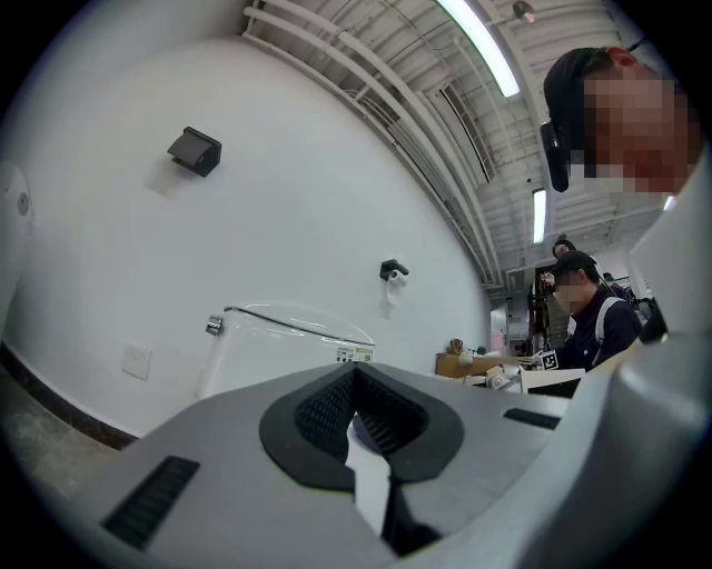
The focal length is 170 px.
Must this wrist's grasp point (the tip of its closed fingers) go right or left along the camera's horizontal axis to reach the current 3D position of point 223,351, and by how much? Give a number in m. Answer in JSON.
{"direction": "left", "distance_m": 0.210}

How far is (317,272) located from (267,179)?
468mm

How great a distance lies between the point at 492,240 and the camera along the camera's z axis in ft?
8.906

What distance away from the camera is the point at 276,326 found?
28.5cm

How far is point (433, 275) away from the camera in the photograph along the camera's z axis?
1.495m

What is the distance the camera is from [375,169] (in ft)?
3.907

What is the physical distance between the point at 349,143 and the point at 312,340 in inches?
53.82

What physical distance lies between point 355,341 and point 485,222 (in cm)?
323.7

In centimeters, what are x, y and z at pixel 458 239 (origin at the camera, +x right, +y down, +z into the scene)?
(163.9, -70.8, 239.4)

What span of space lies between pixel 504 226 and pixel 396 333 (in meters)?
3.099

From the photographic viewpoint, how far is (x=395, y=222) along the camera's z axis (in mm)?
1212

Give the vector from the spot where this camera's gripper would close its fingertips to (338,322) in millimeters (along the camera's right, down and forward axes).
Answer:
(-50, 41, 287)

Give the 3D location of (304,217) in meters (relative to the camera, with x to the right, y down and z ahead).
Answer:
(-0.232, -0.298, 0.704)

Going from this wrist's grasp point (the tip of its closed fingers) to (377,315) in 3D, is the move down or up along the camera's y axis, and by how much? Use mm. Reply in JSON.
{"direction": "down", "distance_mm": 121}

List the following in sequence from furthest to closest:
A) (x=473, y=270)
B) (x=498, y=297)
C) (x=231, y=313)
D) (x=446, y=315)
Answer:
(x=498, y=297)
(x=473, y=270)
(x=446, y=315)
(x=231, y=313)

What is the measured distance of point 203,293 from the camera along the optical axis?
1.348 ft

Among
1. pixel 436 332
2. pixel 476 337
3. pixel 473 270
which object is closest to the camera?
pixel 436 332

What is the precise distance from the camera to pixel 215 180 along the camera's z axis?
460mm

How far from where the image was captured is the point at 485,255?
2906 mm

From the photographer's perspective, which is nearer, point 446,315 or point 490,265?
point 446,315

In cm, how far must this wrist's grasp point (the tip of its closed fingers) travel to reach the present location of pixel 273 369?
22.7

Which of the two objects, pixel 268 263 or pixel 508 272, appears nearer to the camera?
pixel 268 263

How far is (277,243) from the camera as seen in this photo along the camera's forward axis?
1.988 ft

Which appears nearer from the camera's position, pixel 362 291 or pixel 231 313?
pixel 231 313

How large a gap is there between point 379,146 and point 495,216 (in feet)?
7.724

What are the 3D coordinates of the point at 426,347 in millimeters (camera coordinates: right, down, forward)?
(559, 506, 1228)

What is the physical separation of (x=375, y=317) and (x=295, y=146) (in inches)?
40.70
